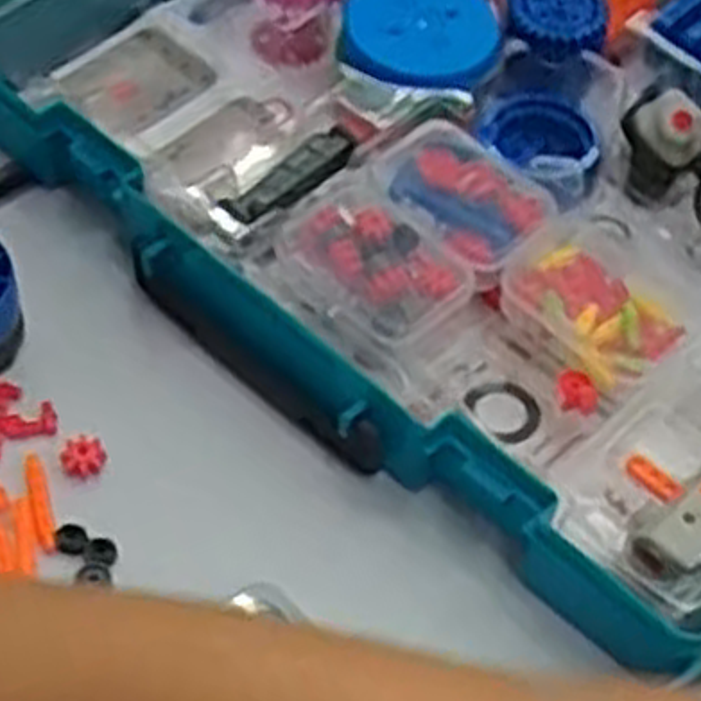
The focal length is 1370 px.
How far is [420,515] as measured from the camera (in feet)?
1.53

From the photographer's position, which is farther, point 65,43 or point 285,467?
point 65,43

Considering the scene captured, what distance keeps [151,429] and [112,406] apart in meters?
0.02

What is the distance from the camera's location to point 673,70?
0.58m

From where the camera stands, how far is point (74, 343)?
521 mm

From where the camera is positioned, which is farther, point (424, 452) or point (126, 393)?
point (126, 393)

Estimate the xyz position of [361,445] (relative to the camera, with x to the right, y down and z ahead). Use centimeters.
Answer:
(0.4, 3.2, 46.0)

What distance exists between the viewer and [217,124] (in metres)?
0.58

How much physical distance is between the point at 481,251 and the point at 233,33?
182 mm

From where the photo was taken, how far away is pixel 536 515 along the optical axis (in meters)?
0.43

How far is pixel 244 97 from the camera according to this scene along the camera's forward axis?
582 millimetres

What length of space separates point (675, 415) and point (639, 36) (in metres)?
0.18

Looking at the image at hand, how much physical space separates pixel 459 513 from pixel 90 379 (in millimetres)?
153

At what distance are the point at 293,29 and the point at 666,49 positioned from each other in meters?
0.15

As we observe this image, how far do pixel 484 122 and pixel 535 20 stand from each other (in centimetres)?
4.5

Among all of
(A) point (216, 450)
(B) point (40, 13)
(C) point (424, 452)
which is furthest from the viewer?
(B) point (40, 13)

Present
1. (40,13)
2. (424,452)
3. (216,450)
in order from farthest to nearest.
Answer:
(40,13) > (216,450) > (424,452)

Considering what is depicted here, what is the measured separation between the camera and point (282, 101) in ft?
1.89

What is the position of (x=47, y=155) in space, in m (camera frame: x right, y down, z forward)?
(-0.116, -0.074, 0.527)

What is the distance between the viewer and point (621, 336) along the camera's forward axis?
1.578 ft

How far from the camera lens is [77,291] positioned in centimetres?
52.1

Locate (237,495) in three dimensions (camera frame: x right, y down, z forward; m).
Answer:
(-0.041, 0.053, 0.495)
